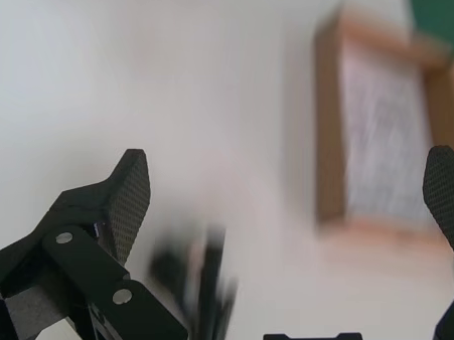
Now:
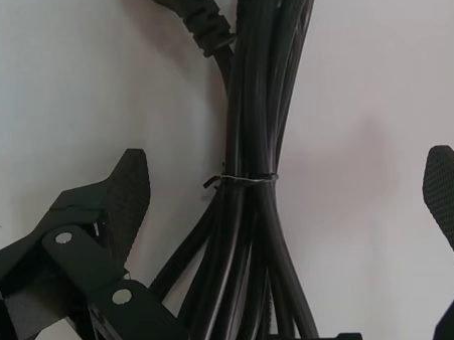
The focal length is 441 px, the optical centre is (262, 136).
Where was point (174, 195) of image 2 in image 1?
out of view
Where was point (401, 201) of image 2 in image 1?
out of view
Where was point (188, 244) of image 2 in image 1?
out of view
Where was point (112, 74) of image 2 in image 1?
hidden
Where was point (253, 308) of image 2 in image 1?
out of view
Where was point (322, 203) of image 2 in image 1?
out of view
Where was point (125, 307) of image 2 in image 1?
on the gripper
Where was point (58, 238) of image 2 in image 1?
on the gripper
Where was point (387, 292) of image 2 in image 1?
out of view
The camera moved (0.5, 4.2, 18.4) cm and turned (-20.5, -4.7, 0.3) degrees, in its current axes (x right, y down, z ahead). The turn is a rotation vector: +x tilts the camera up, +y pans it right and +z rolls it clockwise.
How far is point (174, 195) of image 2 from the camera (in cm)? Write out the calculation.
In image 1: out of view, so can't triangulate
Depth by eye ≈ 16.5 cm
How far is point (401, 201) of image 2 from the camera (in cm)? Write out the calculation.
In image 1: out of view, so can't triangulate
Depth by eye ≈ 20.7 cm
